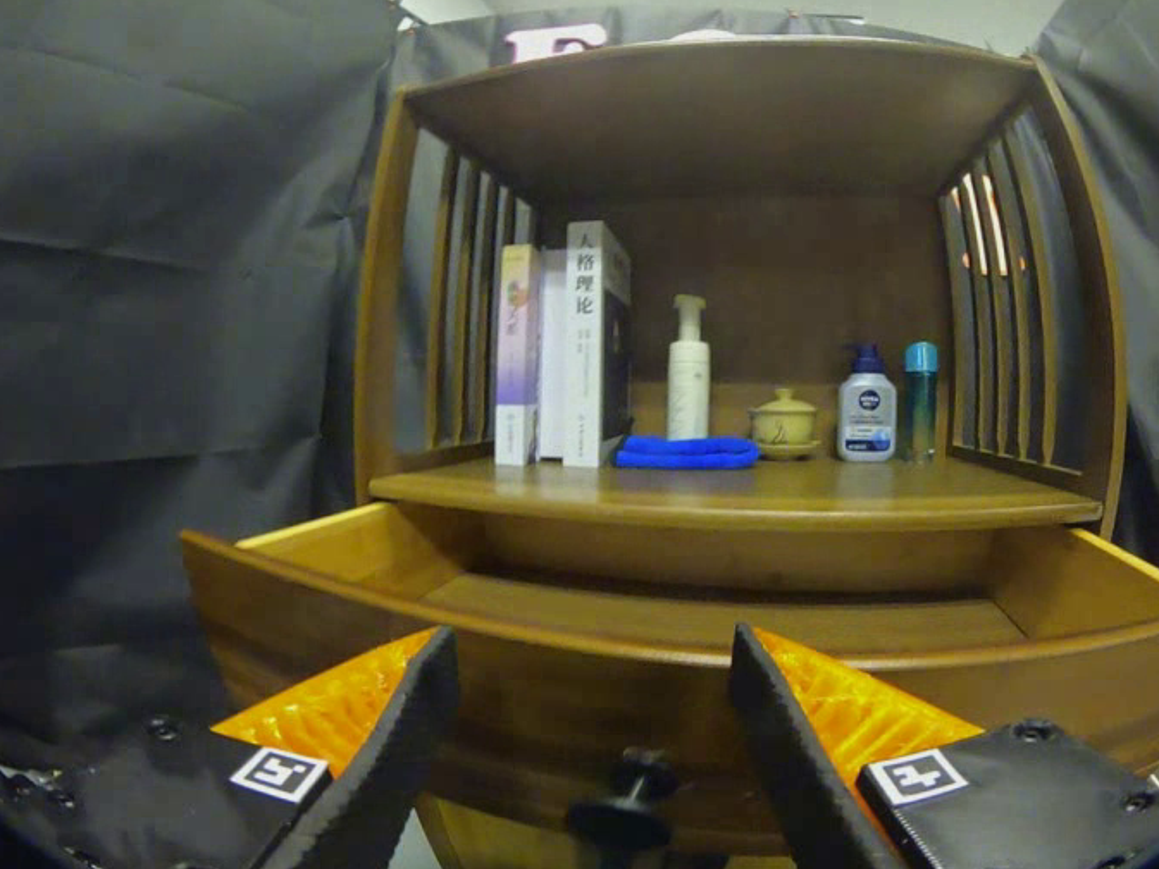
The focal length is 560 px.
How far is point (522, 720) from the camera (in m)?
0.178
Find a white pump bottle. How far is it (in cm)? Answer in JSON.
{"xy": [691, 353], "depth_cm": 58.0}
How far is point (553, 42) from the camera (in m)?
1.247
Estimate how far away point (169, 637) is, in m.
0.643
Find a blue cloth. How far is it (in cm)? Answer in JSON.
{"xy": [644, 453], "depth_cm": 52.2}
